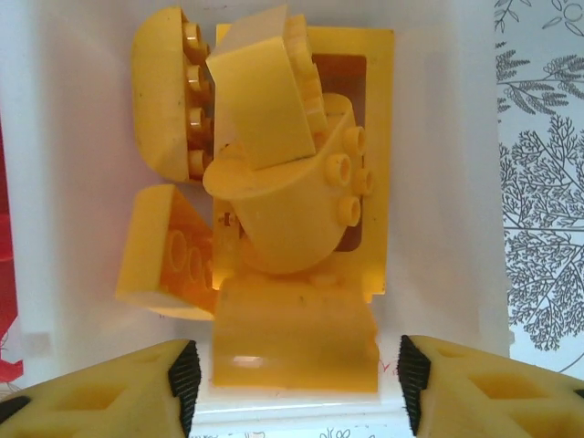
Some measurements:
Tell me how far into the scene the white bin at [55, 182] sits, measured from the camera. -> 88 mm
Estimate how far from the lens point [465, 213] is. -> 87 mm
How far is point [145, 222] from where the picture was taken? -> 103 mm
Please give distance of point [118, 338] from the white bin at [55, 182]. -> 51 mm
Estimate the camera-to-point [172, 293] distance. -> 103 mm
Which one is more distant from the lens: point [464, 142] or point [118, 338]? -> point [118, 338]
